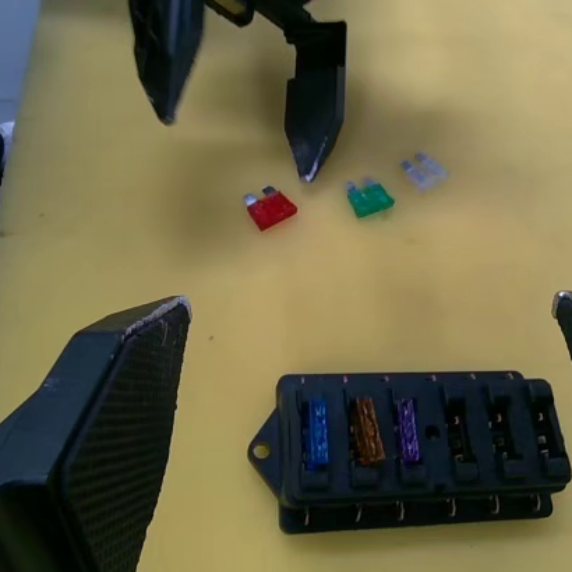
**what length is the fuse box at column 435, row 475
In millimetres, please.**
102

**width of the fuse box at column 435, row 475 in millimetres?**
48

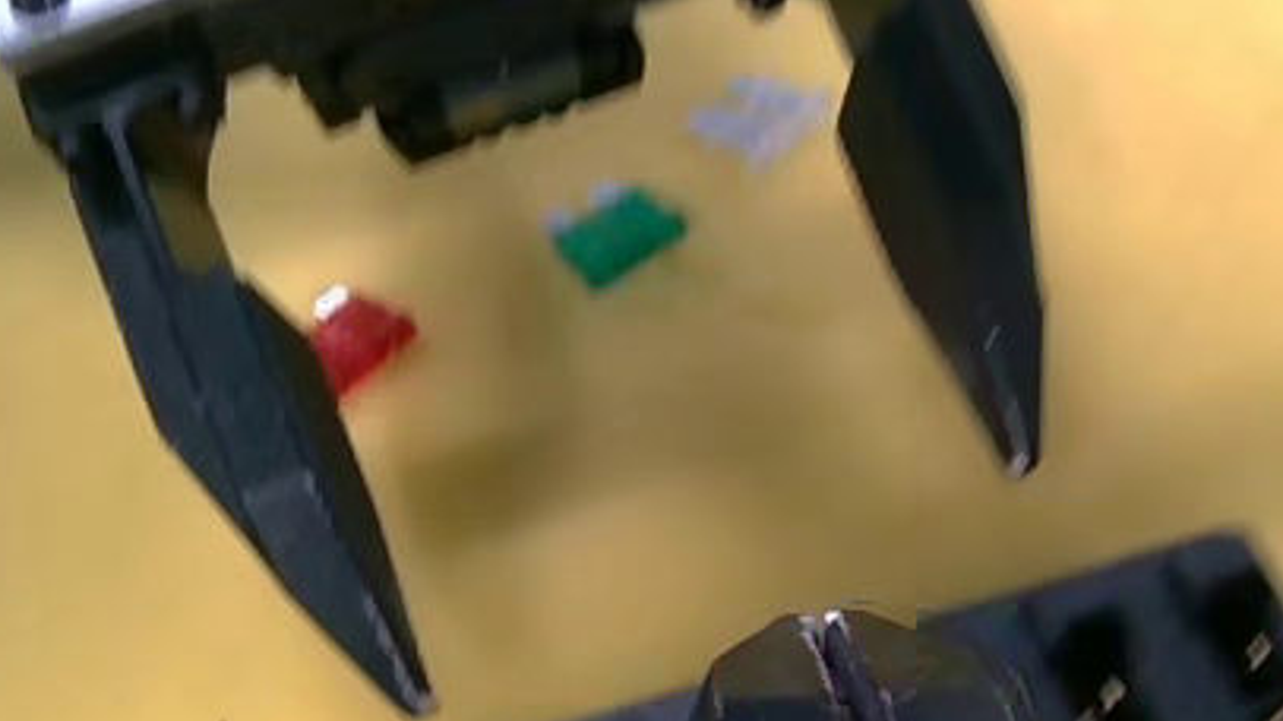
**width of the pale fuse at column 763, row 115 in millimetres?**
20

